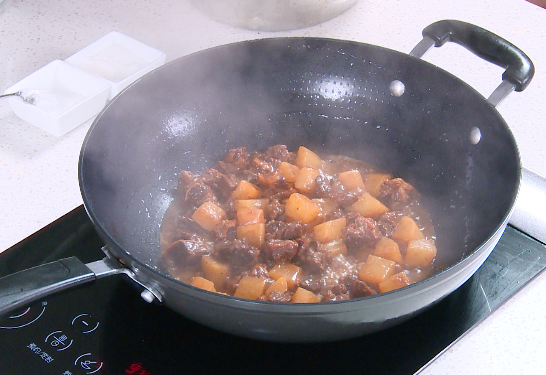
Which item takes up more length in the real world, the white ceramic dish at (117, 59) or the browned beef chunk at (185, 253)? the white ceramic dish
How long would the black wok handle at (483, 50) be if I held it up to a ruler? 9.3 cm
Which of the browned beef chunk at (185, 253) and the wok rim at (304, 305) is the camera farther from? the browned beef chunk
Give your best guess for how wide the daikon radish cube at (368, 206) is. 2.0 cm
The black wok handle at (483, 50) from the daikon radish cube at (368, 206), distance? 15.7 cm
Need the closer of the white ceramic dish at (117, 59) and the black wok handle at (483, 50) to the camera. the black wok handle
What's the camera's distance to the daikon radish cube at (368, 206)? 66.3 cm
